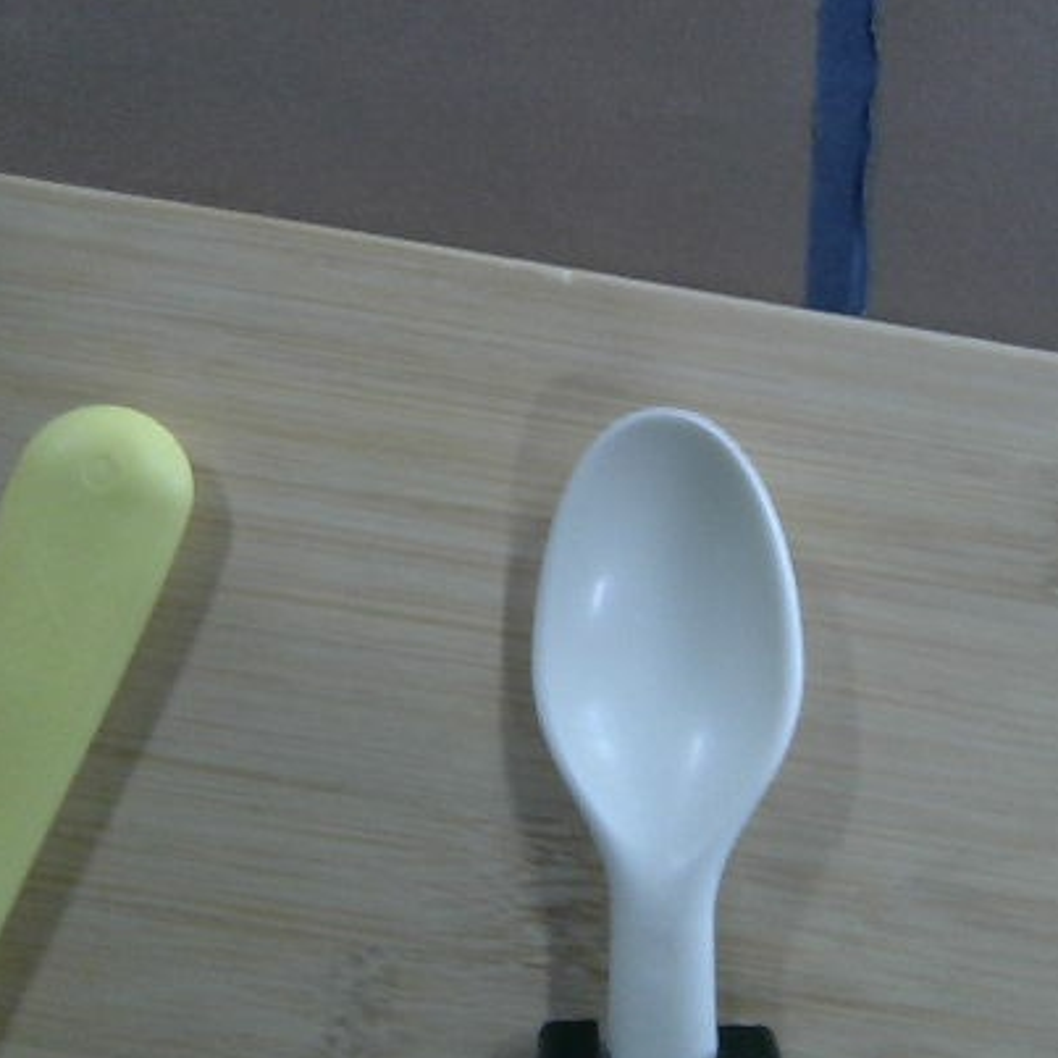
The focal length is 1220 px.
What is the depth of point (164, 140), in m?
0.183
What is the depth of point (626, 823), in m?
0.149
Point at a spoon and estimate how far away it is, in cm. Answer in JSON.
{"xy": [668, 660], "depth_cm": 15.6}
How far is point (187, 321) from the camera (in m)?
0.166
